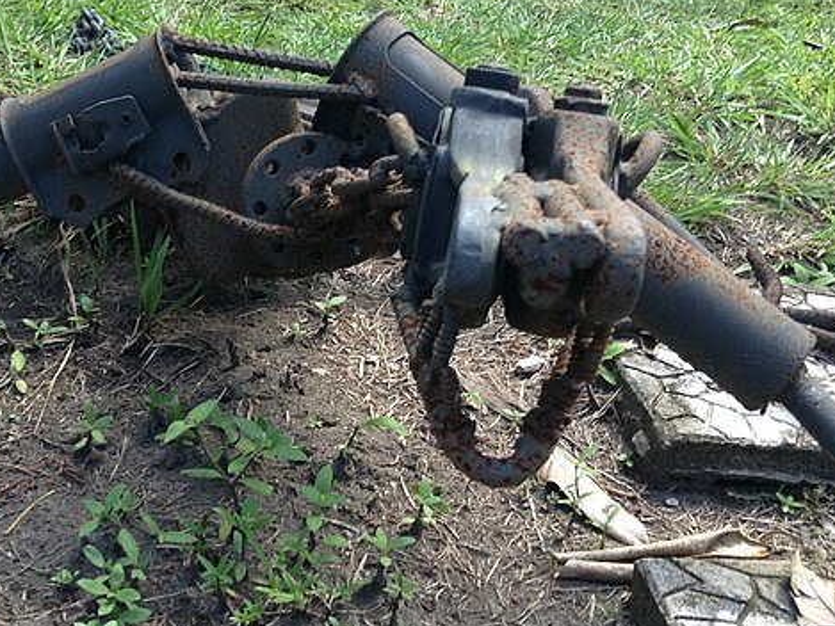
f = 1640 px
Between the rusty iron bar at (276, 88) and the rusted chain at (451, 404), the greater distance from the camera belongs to the rusty iron bar.
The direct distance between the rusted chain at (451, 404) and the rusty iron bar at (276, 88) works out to 1 foot.
